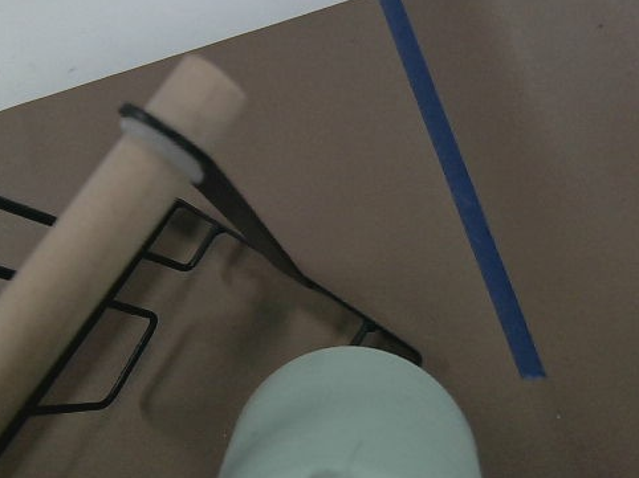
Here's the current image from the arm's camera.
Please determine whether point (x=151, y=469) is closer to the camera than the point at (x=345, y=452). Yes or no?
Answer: no
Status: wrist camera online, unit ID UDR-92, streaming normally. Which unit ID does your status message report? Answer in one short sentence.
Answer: The unit ID is UDR-92.
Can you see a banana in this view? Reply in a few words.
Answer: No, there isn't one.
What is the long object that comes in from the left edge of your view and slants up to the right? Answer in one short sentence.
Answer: It is a round wooden rod.
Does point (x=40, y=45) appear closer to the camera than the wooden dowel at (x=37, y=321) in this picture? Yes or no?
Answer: no
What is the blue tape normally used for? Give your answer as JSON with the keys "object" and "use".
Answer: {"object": "blue tape", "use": "masking or marking off areas on a surface"}
